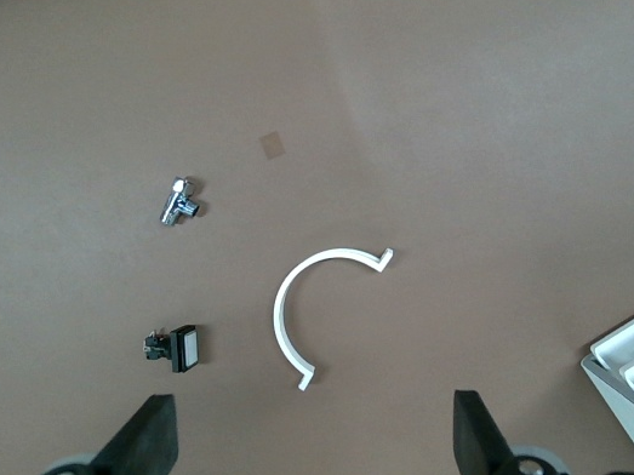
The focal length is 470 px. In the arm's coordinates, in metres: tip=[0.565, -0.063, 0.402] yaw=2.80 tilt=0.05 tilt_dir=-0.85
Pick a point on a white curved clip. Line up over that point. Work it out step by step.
White curved clip: pixel (360, 256)
Spot straight below the gripper: (354, 256)
Error right in the picture ≈ 0.007 m
Error up in the picture ≈ 0.001 m
Picture right, in the arm's axes = (cos(yaw), sin(yaw)) = (cos(2.80), sin(2.80)) = (-0.942, 0.335)
Picture up, in the arm's axes = (-sin(yaw), cos(yaw)) = (-0.335, -0.942)
Move = error right × picture right + error up × picture up = 0.007 × (-0.942, 0.335) + 0.001 × (-0.335, -0.942) = (-0.007, 0.001) m
Target = tip + move = (0.565, -0.063) + (-0.007, 0.001) = (0.558, -0.062) m
Distance to move = √((-0.007)² + 0.001²) = 0.007 m
Already lined up (within 0.02 m)? 0.007 < 0.02, so yes
